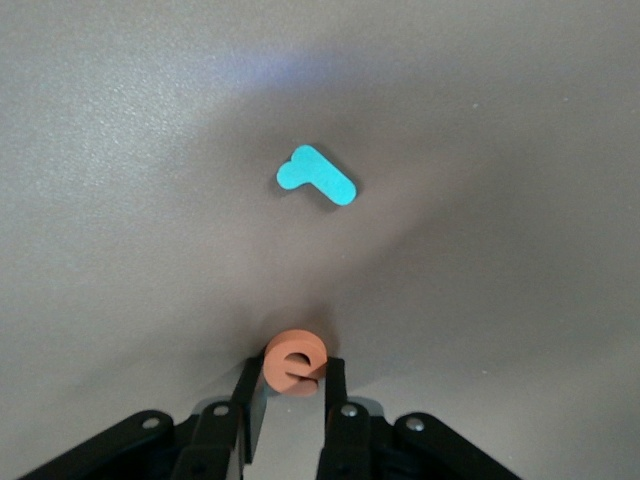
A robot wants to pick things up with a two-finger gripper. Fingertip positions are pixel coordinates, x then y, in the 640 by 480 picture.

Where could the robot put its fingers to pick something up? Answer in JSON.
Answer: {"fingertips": [[256, 155], [376, 186]]}

